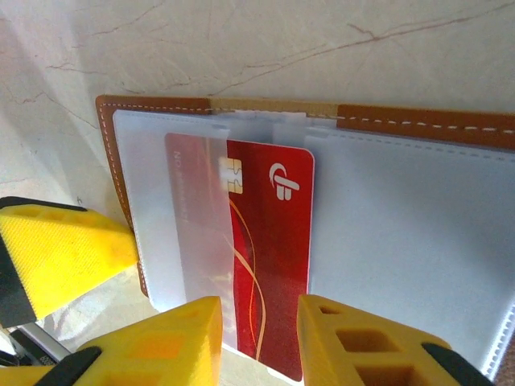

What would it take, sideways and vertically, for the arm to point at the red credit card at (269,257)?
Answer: right by 0.004 m, then up by 0.009 m
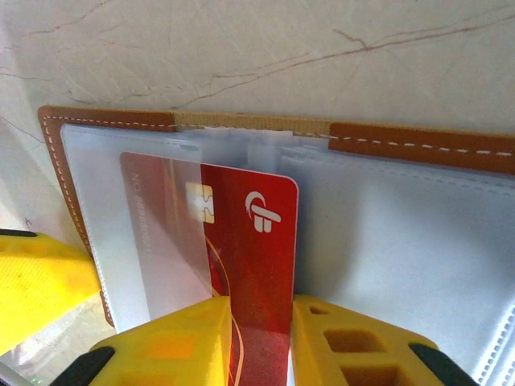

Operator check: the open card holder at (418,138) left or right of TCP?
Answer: right
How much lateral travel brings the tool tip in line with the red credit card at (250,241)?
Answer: left by 0.002 m
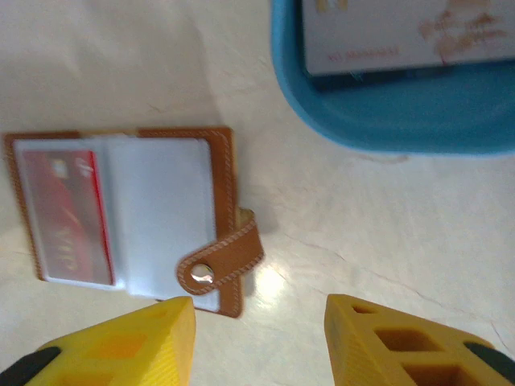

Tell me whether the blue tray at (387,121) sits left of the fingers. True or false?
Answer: false
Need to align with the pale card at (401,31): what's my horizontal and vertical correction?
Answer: right by 0.053 m, then up by 0.075 m
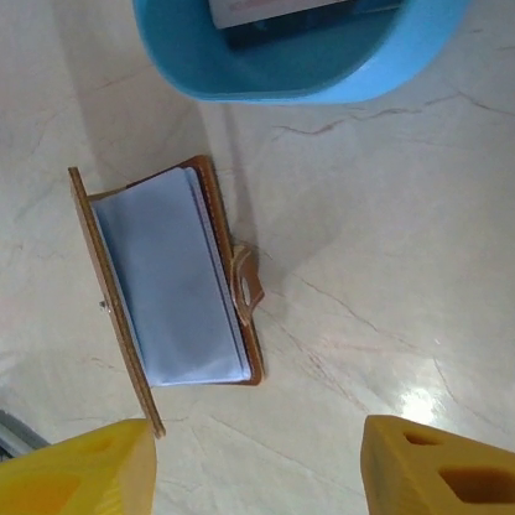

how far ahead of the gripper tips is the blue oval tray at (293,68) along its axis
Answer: around 0.118 m
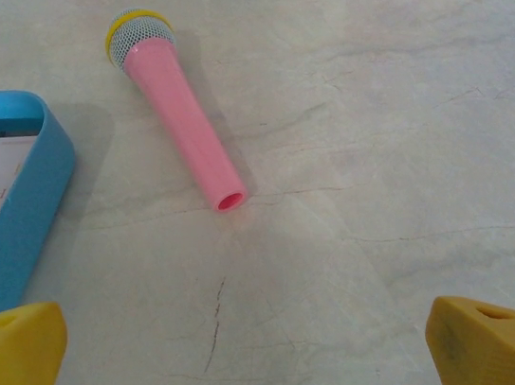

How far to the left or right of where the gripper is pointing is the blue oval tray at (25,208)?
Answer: left by 0.117 m
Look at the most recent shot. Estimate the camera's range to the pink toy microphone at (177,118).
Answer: around 0.231 m
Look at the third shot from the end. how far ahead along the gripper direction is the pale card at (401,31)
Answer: around 0.063 m
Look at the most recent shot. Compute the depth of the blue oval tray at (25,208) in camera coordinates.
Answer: around 0.200 m
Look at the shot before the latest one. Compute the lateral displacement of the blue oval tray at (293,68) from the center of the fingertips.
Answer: right by 0.013 m
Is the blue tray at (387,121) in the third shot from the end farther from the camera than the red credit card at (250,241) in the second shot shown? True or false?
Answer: true
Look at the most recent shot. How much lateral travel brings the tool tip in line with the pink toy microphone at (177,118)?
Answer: left by 0.040 m
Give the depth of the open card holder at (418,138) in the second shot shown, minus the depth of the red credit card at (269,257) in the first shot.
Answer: -0.037 m
